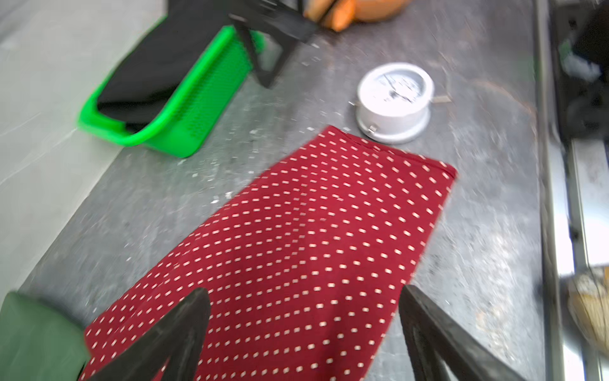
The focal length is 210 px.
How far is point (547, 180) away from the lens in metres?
0.21

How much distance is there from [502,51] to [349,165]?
0.26 metres

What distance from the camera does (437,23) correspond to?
0.35 m

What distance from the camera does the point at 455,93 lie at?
0.932 ft

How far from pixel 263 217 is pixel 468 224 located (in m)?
0.23

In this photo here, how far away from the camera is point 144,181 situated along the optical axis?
412mm

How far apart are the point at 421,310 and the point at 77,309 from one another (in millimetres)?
477

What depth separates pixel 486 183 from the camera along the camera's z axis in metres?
0.23

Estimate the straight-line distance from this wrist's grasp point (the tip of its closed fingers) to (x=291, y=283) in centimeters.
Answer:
14.9

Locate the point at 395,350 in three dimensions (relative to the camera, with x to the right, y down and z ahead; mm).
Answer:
(81, 139, 188)

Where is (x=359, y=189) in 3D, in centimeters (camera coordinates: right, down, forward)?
(6.7, 0.8, 25.8)

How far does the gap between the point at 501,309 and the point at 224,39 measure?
468 millimetres

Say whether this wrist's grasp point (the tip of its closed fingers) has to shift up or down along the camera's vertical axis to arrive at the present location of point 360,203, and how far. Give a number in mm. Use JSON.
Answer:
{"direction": "up", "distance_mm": 27}

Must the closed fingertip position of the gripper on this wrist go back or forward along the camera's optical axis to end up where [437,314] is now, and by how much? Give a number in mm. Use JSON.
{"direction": "back", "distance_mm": 21}

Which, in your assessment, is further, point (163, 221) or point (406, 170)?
point (163, 221)

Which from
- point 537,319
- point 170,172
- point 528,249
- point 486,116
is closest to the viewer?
point 537,319

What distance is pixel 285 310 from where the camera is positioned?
22.2 centimetres

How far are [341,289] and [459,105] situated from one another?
10.22 inches

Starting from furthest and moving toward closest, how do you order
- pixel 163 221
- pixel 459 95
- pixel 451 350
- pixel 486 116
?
pixel 163 221
pixel 459 95
pixel 486 116
pixel 451 350

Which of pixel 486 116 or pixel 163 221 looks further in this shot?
pixel 163 221

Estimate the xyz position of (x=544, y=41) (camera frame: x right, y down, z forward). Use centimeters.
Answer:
(31.2, -17.0, 27.5)

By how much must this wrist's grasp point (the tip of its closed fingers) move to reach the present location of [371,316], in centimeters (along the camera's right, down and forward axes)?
(6.2, 6.6, 10.2)

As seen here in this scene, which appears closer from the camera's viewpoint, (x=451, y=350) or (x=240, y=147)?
(x=451, y=350)

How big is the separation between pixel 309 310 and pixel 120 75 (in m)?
0.47

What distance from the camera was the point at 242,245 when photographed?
0.27 m

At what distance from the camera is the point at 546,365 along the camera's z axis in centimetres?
15.8

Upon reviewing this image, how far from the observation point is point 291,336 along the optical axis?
8.23 inches
